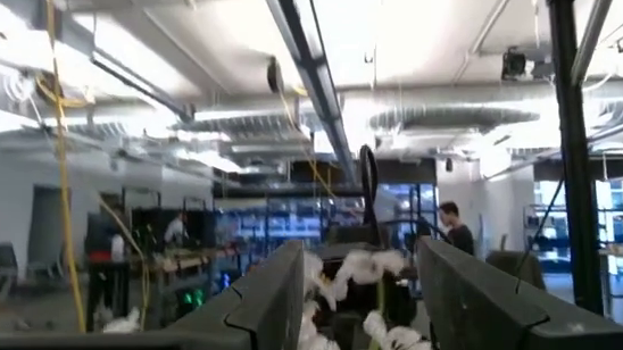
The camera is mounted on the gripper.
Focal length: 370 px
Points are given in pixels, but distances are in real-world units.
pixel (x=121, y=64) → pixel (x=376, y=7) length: 8 ft.
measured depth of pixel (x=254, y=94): 15 ft.
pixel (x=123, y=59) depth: 13 ft.
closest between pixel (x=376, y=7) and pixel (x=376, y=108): Pixel (x=376, y=7).
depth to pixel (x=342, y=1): 10 ft.
